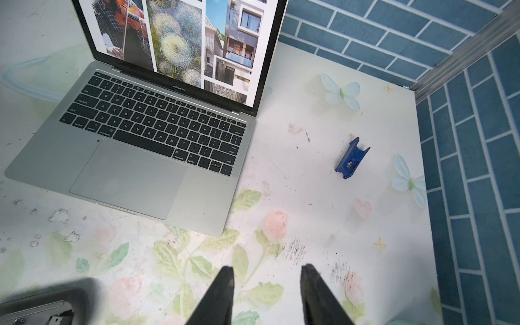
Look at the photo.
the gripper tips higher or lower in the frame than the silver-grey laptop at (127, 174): lower
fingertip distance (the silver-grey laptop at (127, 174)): 11.5 inches
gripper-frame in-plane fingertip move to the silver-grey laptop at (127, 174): left 8.5 inches, then down 1.9 inches
